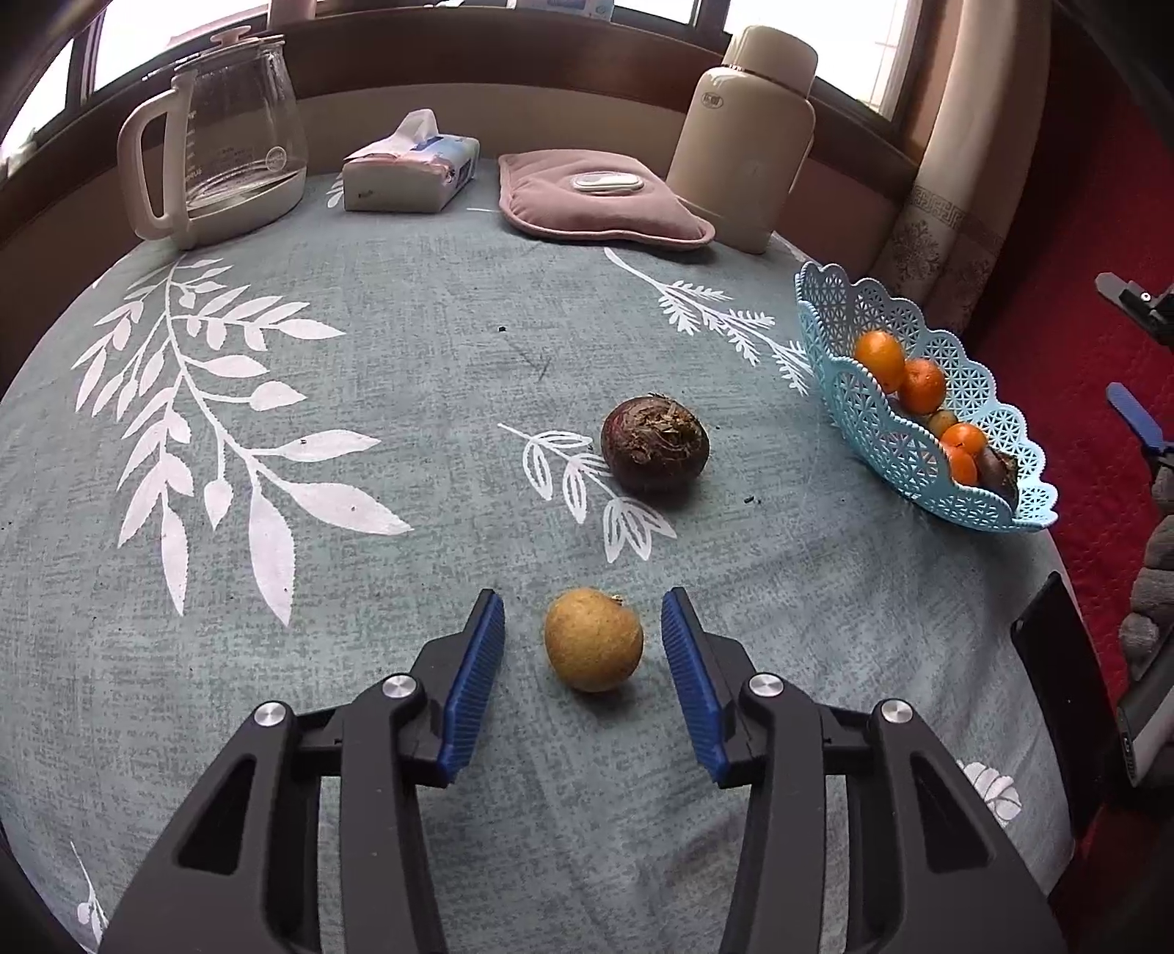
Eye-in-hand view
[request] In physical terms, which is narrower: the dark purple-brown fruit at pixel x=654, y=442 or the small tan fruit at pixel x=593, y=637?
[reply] the small tan fruit
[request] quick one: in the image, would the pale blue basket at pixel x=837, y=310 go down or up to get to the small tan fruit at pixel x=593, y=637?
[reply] down
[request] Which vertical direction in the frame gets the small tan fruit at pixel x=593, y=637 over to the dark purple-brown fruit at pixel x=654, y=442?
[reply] up
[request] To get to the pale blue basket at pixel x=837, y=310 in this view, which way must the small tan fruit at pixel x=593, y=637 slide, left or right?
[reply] right
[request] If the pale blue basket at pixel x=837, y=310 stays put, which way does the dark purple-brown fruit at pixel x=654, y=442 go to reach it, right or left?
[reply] right
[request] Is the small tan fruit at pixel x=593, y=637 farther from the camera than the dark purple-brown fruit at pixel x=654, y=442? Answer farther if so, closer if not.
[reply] closer
